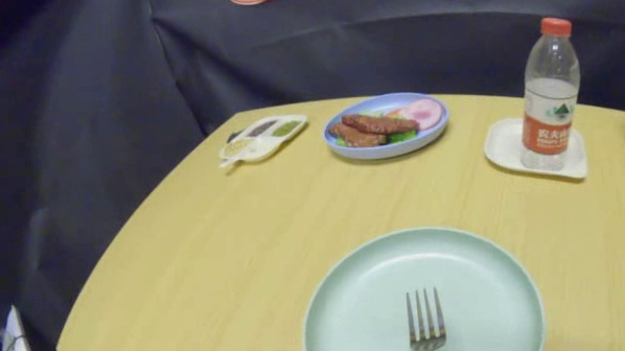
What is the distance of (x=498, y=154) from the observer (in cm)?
41.9

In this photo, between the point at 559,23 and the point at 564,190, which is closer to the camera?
the point at 559,23

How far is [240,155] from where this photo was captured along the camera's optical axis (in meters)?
0.667

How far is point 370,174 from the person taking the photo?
0.483 m

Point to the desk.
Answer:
(227, 271)

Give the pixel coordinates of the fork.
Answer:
(426, 334)

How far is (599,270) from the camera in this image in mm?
218

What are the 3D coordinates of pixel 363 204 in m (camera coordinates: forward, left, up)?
(0.432, -0.066, -0.043)

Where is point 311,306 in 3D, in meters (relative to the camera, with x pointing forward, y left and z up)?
(0.290, 0.006, -0.135)

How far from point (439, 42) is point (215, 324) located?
2.369 feet

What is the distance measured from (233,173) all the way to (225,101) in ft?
1.632

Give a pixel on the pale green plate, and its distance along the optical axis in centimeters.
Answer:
(363,324), 27.4 centimeters

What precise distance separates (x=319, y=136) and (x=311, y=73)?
0.316 metres

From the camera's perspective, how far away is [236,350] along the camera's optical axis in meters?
0.307

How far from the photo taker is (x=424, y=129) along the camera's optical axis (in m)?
0.525

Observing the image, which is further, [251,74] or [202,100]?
[202,100]

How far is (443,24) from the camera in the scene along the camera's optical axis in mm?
634

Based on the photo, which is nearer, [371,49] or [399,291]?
[399,291]

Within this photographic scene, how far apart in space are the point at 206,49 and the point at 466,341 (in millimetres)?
1060

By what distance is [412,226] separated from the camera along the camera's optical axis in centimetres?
36.5
